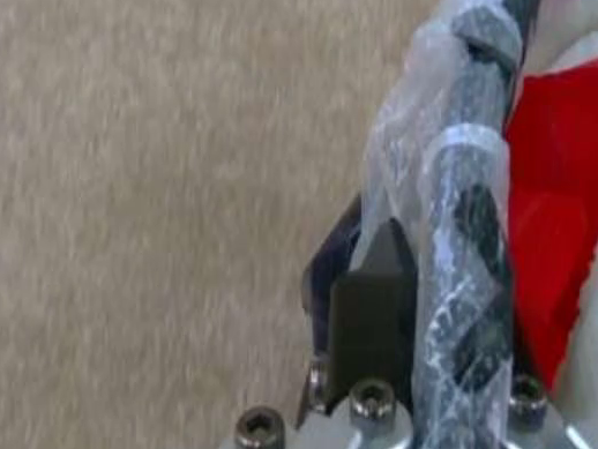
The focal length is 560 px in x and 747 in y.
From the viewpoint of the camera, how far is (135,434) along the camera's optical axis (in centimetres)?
37.1

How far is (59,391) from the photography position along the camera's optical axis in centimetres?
37.4

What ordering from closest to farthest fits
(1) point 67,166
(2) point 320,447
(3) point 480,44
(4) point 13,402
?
(2) point 320,447
(3) point 480,44
(4) point 13,402
(1) point 67,166

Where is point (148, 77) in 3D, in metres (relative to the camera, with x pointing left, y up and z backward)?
(0.108, 0.079, -0.427)

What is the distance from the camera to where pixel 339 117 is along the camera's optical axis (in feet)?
1.422

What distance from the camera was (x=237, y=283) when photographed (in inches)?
15.68

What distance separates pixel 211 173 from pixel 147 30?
3.80 inches

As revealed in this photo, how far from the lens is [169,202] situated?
0.407 m

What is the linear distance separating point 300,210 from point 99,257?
139 millimetres

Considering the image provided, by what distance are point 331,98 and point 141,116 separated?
0.139m

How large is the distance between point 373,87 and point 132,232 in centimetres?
19.6

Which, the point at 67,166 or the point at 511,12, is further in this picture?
the point at 67,166

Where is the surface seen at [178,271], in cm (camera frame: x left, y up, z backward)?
(8.2, -2.5, -39.7)

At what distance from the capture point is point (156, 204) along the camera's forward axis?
40.6 cm

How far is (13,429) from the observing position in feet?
1.204

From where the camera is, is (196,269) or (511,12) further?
(196,269)

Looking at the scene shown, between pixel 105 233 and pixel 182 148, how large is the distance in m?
0.069

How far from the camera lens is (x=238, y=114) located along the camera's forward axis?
16.79 inches

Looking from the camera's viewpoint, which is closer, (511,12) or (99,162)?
(511,12)

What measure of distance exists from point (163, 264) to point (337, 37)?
0.615 feet

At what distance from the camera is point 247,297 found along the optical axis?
39.7 centimetres

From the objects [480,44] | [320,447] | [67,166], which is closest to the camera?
[320,447]

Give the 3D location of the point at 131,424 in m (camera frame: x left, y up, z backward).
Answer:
(0.108, -0.098, -0.373)
